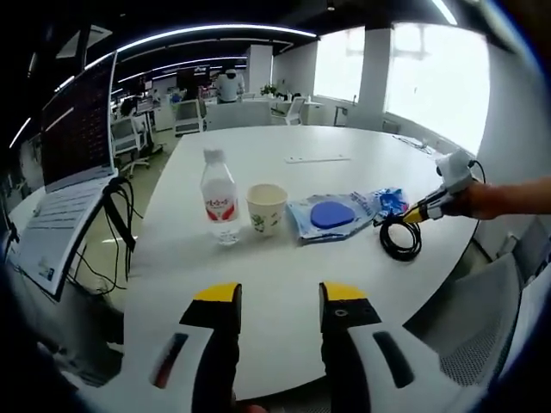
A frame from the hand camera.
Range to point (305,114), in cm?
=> Its depth is about 310.8 cm.
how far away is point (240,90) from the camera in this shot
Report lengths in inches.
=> Around 95.4 in.
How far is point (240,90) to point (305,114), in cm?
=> 129.7 cm or so.
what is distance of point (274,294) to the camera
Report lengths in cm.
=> Close to 24.4 cm.
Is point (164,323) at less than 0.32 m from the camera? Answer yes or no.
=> yes
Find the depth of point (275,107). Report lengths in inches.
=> 154.6 in or so.
